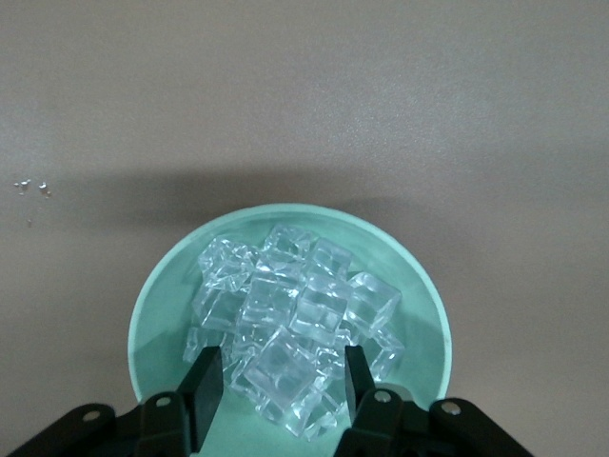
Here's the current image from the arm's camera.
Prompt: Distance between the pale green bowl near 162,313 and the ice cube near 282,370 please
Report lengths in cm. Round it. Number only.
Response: 6

